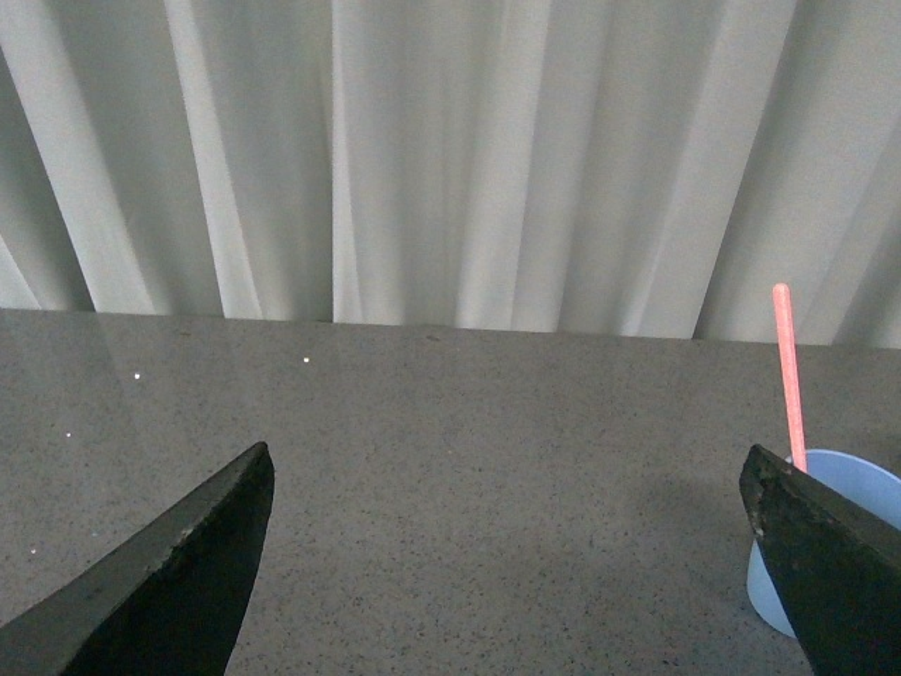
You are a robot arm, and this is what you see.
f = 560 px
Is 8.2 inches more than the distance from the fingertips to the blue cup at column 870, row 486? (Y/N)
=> N
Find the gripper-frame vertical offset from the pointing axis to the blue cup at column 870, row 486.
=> 6.9 inches down
